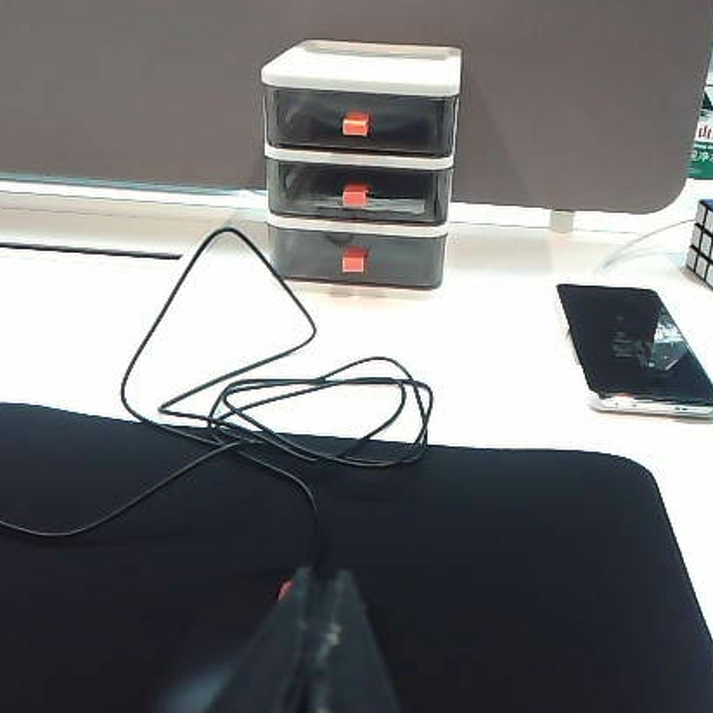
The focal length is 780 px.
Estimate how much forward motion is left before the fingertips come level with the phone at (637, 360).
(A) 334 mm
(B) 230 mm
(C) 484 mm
A
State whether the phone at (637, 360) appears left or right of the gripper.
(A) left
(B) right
B
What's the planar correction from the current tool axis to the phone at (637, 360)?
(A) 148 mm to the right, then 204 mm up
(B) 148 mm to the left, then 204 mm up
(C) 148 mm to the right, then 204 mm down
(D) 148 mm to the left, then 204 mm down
C
